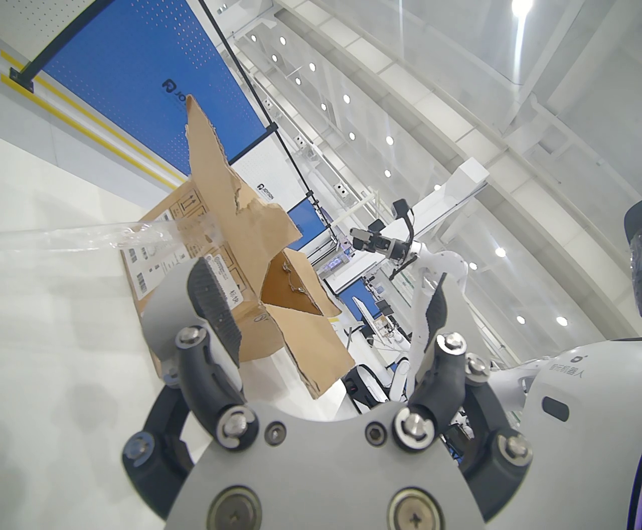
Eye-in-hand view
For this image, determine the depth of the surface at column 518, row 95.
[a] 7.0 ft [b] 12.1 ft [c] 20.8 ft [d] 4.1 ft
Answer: b
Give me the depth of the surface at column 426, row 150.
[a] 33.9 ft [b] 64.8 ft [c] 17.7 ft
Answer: c
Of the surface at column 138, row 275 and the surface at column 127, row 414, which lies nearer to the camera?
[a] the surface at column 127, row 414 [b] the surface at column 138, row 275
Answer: a
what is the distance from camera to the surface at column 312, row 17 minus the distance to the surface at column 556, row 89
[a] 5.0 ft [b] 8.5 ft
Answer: b
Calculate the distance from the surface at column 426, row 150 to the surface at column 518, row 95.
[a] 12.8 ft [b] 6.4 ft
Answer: b
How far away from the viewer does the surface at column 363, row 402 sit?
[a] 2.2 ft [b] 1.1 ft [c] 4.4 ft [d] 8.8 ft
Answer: d
